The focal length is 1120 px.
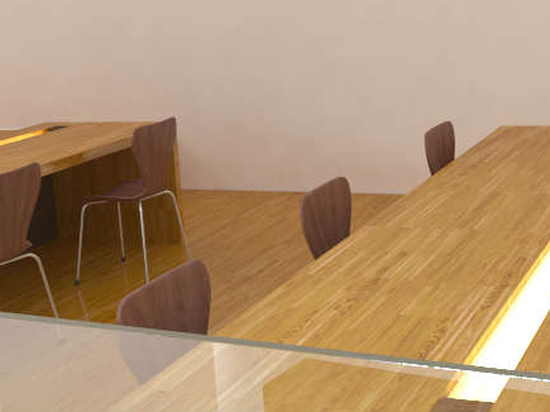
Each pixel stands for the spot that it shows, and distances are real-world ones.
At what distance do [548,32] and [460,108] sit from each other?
61 centimetres

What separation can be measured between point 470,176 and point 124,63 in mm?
3734

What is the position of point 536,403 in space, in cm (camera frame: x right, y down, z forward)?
(34, 26, 147)

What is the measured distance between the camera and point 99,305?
4616 mm

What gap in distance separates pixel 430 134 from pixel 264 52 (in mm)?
2653

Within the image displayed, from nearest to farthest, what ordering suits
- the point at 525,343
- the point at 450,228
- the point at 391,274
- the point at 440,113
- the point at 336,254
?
the point at 525,343 < the point at 391,274 < the point at 336,254 < the point at 450,228 < the point at 440,113

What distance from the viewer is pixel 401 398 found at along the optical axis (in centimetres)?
156

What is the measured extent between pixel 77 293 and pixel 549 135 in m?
2.06

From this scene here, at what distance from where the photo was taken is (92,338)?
1.79 m

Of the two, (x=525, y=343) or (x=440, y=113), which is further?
(x=440, y=113)

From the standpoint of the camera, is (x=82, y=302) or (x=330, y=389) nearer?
(x=330, y=389)

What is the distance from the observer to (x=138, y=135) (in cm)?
470

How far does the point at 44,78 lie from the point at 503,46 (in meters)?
2.95

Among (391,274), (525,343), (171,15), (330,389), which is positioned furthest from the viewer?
(171,15)

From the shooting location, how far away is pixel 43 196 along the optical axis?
5.75m

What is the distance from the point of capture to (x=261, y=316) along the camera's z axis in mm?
2338

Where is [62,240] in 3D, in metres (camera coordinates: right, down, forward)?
(-1.11, 0.18, 5.81)

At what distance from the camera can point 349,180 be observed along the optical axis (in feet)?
21.6

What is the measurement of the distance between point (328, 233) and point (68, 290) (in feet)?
6.48

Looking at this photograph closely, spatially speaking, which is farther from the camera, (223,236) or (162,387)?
(223,236)

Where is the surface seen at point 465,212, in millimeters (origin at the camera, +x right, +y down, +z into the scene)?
(538, 20, 3178)

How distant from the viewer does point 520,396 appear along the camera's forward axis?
4.83ft

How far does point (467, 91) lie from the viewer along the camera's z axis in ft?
20.3
